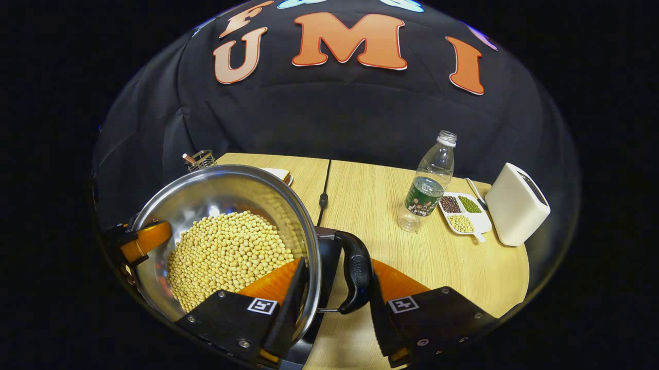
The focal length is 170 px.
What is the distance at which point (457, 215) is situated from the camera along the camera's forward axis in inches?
11.63

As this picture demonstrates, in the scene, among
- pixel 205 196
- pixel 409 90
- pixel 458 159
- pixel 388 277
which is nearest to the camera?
pixel 388 277

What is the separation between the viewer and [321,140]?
1.816ft

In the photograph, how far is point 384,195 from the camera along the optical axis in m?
0.392

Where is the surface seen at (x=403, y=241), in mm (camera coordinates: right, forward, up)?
(140, 279, -113)

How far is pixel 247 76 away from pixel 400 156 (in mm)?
638

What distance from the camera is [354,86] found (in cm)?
39.8

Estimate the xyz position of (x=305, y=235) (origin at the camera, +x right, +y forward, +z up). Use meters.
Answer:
(-0.018, 0.116, -0.038)

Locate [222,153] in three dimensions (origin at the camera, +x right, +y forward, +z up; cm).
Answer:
(-50.5, 63.6, 18.6)

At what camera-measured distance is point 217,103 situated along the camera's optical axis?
0.471m

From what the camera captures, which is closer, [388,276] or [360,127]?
[388,276]

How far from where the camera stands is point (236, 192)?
19.0 cm

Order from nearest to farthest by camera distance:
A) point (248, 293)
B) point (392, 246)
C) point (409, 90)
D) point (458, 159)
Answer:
1. point (248, 293)
2. point (392, 246)
3. point (409, 90)
4. point (458, 159)

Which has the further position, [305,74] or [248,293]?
[305,74]

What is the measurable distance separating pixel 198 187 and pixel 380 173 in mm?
448

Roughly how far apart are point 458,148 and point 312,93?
547 millimetres

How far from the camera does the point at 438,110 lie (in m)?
0.383

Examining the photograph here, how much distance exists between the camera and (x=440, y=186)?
0.696ft

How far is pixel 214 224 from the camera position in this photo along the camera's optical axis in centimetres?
17.9

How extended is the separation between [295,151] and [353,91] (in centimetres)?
32.8

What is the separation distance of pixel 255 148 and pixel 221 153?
191 mm

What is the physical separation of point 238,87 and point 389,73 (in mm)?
519

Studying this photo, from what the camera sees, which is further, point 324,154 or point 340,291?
point 324,154
